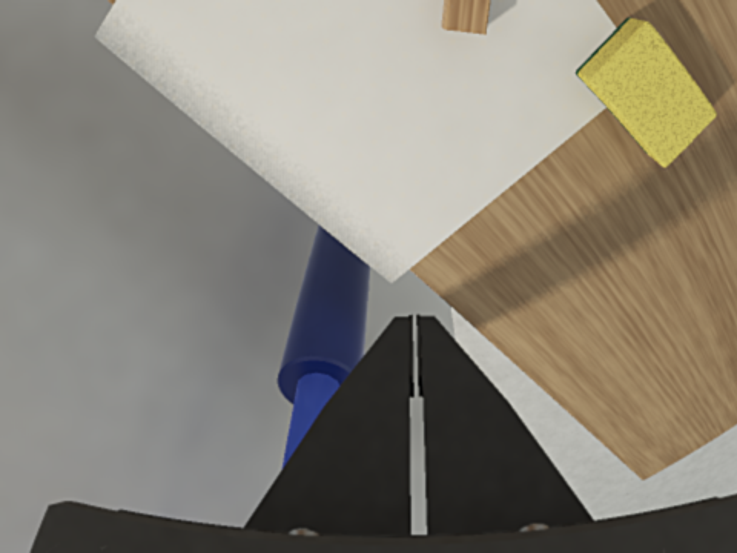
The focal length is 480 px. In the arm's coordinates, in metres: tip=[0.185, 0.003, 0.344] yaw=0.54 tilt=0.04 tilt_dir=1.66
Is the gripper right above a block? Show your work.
Block: pixel (465, 16)
Where the gripper would land: (402, 95)
Gap right in the picture ≈ 0.043 m
Gap up in the picture ≈ 0.063 m
Picture right, in the arm's axes = (cos(yaw), sin(yaw)) = (cos(0.54), sin(0.54)) = (0.858, 0.514)
Picture up, in the arm's axes = (-sin(yaw), cos(yaw)) = (-0.514, 0.858)
Move = gap right × picture right + gap up × picture up = 0.043 × (0.858, 0.514) + 0.063 × (-0.514, 0.858) = (0.005, 0.076) m
Goal = tip + move = (0.185, 0.003) + (0.005, 0.076) = (0.190, 0.079) m
Length of the move = √(0.005² + 0.076²) = 0.076 m
Lined up (within 0.02 m)? 0.076 ≥ 0.02, so no
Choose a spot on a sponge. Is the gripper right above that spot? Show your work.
Sponge: pixel (647, 89)
Where the gripper would land: (402, 95)
Gap right in the picture ≈ 0.180 m
Gap up in the picture ≈ 0.019 m
Picture right, in the arm's axes = (cos(yaw), sin(yaw)) = (cos(0.54), sin(0.54)) = (0.858, 0.514)
Picture up, in the arm's axes = (-sin(yaw), cos(yaw)) = (-0.514, 0.858)
Move = gap right × picture right + gap up × picture up = 0.180 × (0.858, 0.514) + 0.019 × (-0.514, 0.858) = (0.145, 0.109) m
Goal = tip + move = (0.185, 0.003) + (0.145, 0.109) = (0.330, 0.112) m
Length of the move = √(0.145² + 0.109²) = 0.181 m
Lined up (within 0.02 m)? 0.181 ≥ 0.02, so no
